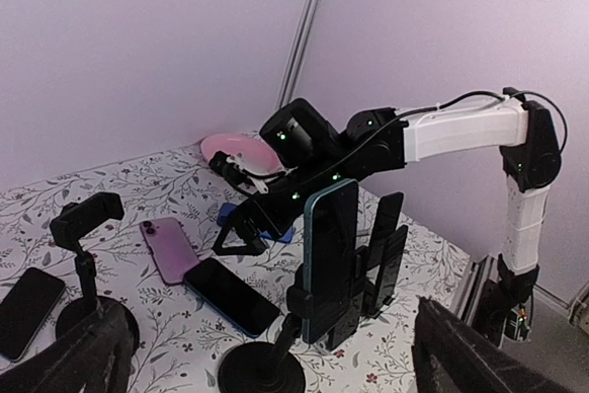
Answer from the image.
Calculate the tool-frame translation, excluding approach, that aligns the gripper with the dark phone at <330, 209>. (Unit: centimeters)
5 centimeters to the right, 7 centimeters down

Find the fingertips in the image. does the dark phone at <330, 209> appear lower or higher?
higher

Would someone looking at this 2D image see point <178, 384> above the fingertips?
no

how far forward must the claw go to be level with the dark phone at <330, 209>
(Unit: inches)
6 inches

